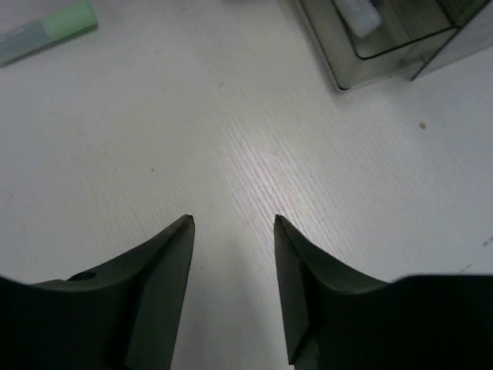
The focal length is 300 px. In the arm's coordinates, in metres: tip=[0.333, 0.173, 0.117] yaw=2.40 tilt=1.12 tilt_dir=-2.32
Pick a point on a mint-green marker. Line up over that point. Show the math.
Mint-green marker: at (75, 18)
Going straight down, the gripper lands at: (237, 238)
Offset right in the picture ≈ -0.152 m
Offset up in the picture ≈ 0.198 m
Picture right, in the arm's axes = (cos(yaw), sin(yaw)) = (cos(2.40), sin(2.40)) = (-0.737, 0.675)
Picture up, in the arm's axes = (-sin(yaw), cos(yaw)) = (-0.675, -0.737)
Move = offset right × picture right + offset up × picture up = -0.152 × (-0.737, 0.675) + 0.198 × (-0.675, -0.737) = (-0.022, -0.249) m
Target = tip + move = (0.333, 0.173) + (-0.022, -0.249) = (0.311, -0.076) m
Length of the move = √((-0.022)² + (-0.249)²) = 0.250 m
Already lined up (within 0.02 m)? 0.250 ≥ 0.02, so no
